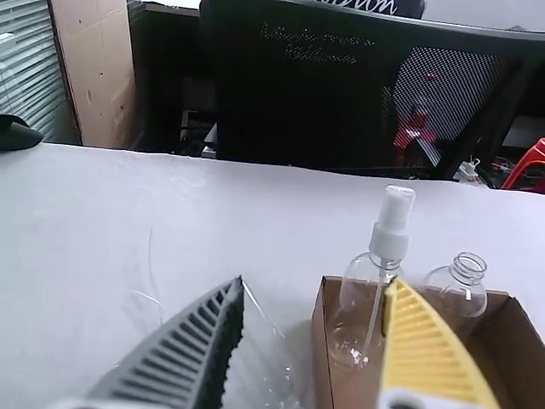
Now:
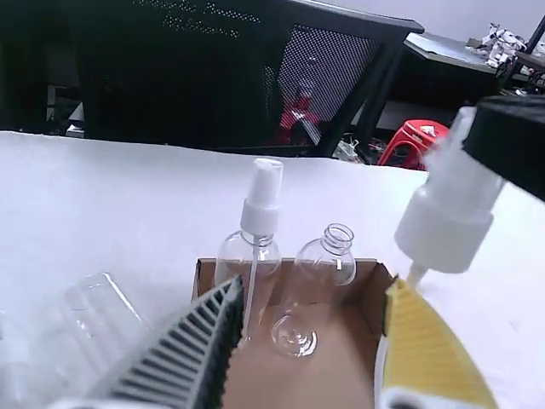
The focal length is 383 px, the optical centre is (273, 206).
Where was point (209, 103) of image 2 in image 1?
[327, 126]
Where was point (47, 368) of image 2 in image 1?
hidden
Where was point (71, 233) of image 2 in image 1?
[210, 244]
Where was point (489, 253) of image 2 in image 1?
out of view
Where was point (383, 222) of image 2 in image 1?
[515, 251]
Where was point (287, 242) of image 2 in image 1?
[406, 265]
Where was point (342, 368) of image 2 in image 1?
hidden
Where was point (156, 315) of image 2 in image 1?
[281, 323]
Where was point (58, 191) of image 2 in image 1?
[200, 206]
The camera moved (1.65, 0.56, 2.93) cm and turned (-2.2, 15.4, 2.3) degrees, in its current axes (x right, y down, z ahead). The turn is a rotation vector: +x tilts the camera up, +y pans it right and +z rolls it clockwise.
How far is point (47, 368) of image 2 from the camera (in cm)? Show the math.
In image 1: hidden, so can't triangulate
Depth ≈ 30.4 cm
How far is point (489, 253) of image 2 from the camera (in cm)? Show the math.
In image 1: out of view, so can't triangulate
Depth ≈ 54.1 cm
